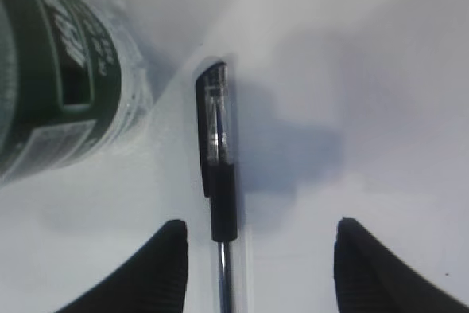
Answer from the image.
How long is a straight line from the fingertips to the green label at (56,85), in meters? Reply in plain English.
The fingertips are 0.073 m from the green label at (56,85).
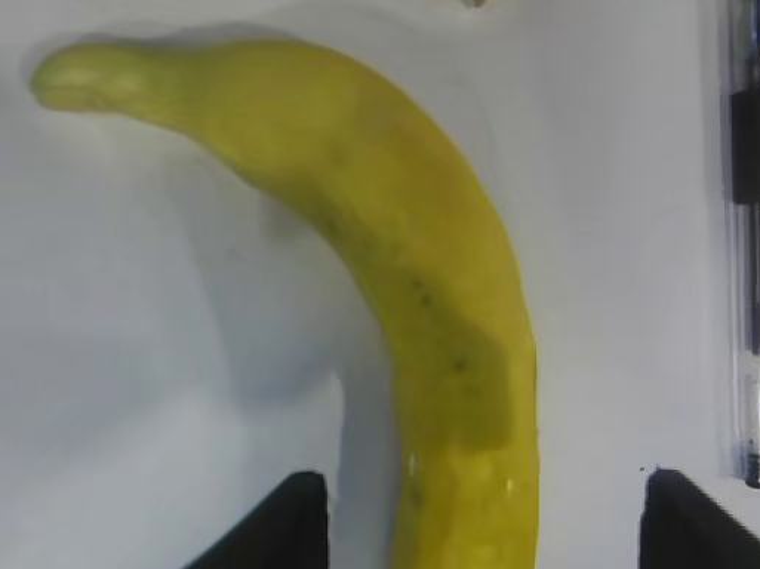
How long is a straight line from the fingertips to the banana at (442,340), in meters? Reply in plain English.
The fingertips are 0.042 m from the banana at (442,340).
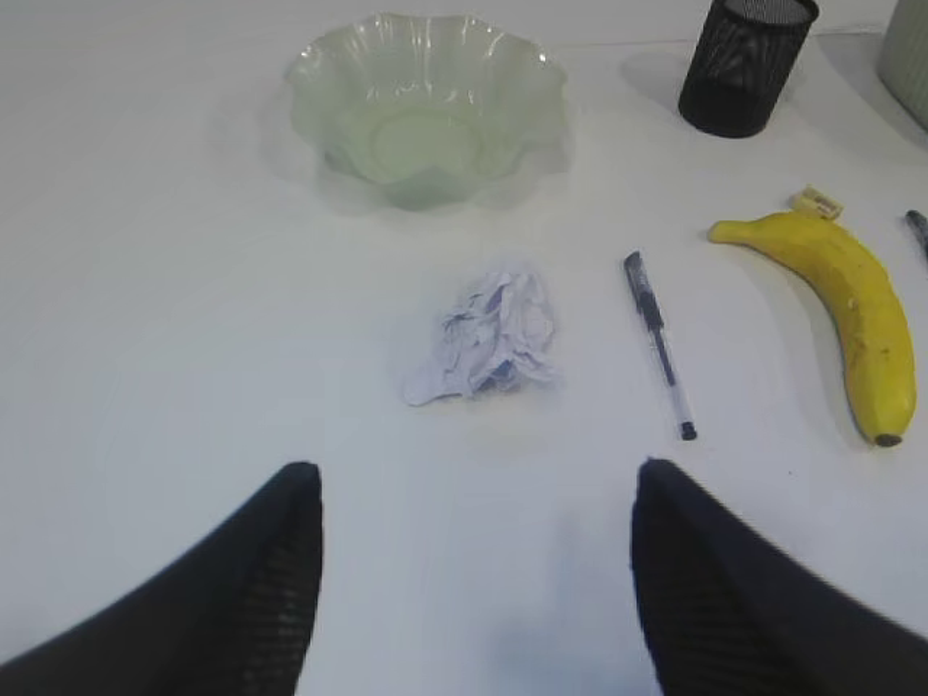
How long is a straight line from the fingertips to the waste paper at (485,337), in meters? Reply in plain English.
The fingertips are 0.312 m from the waste paper at (485,337).
